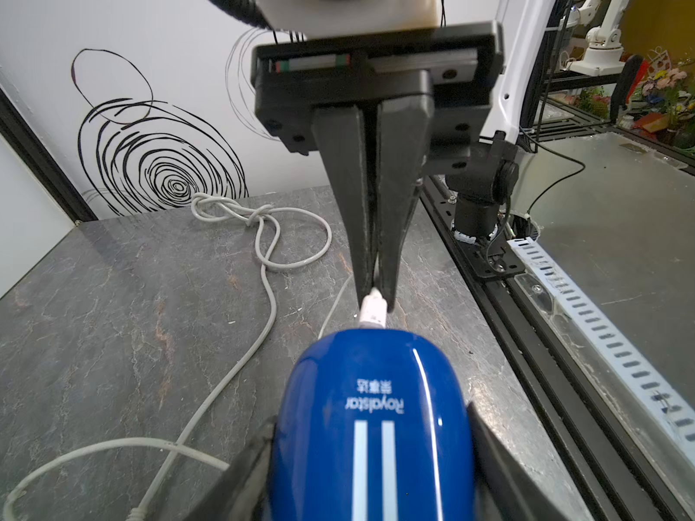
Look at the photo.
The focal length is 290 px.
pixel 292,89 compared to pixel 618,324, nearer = pixel 292,89
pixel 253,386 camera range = 32.7 cm
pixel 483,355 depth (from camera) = 31.0 cm
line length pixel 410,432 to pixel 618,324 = 37.6 cm
